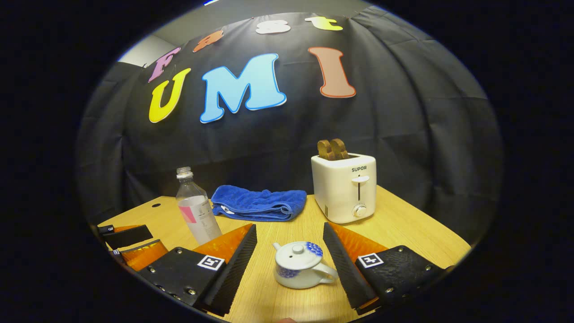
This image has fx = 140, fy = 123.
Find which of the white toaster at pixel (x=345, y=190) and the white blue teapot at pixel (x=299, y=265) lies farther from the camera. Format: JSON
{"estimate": "white toaster"}

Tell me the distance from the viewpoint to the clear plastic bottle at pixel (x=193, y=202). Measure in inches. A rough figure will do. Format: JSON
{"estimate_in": 7}

